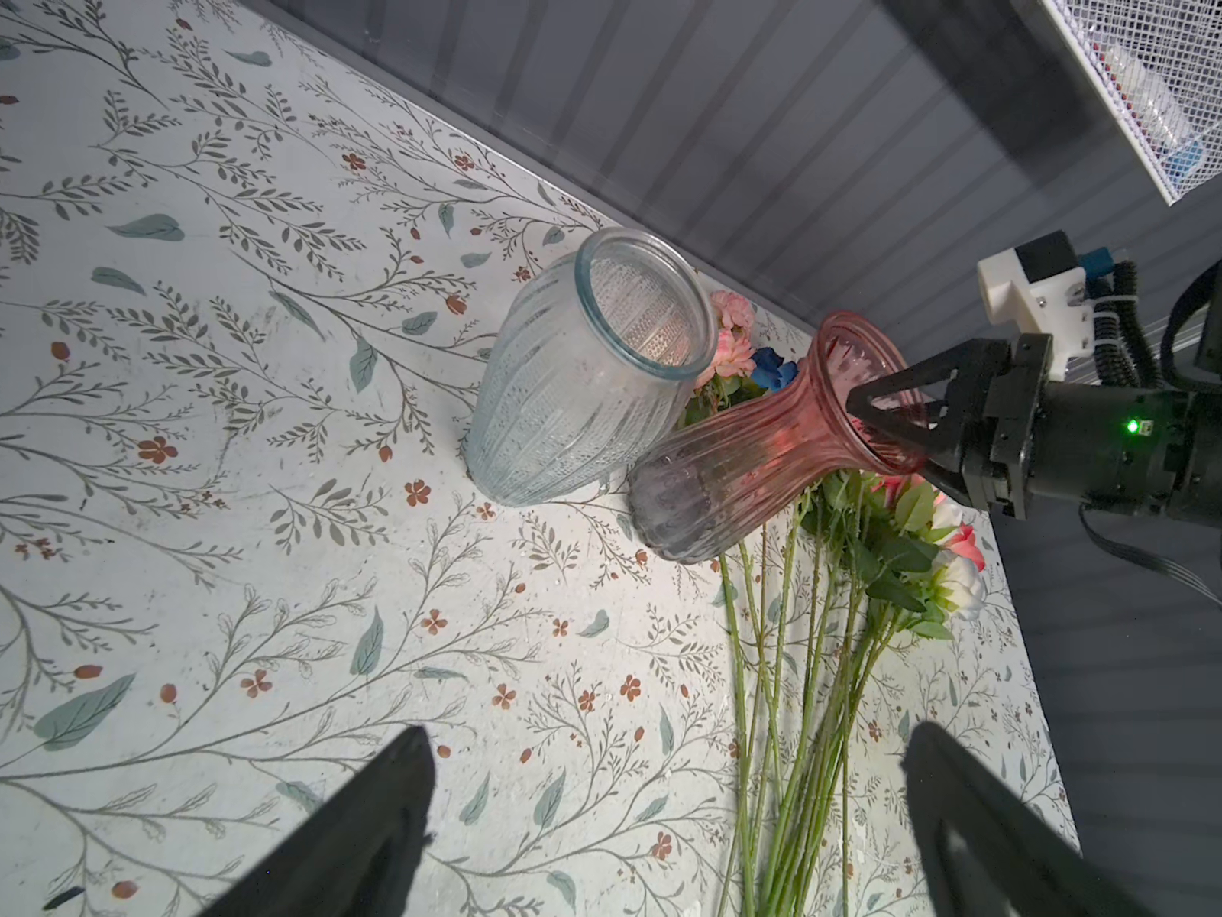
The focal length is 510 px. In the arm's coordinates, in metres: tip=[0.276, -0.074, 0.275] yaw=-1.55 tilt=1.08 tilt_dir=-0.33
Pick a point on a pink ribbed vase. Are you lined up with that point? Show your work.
Pink ribbed vase: at (722, 475)
Spot straight below the gripper: (405, 766)
Offset right in the image ≈ 0.150 m
Offset up in the image ≈ 0.166 m
Image right, in the arm's axes = (cos(yaw), sin(yaw)) = (cos(-1.55), sin(-1.55)) = (0.021, -1.000)
Image up, in the arm's axes = (-sin(yaw), cos(yaw)) = (1.000, 0.021)
Move = offset right × image right + offset up × image up = 0.150 × (0.021, -1.000) + 0.166 × (1.000, 0.021) = (0.169, -0.147) m
Goal = tip + move = (0.276, -0.074) + (0.169, -0.147) = (0.445, -0.221) m
Length of the move = √(0.169² + (-0.147)²) = 0.224 m
Lined up (within 0.02 m)? 0.224 ≥ 0.02, so no
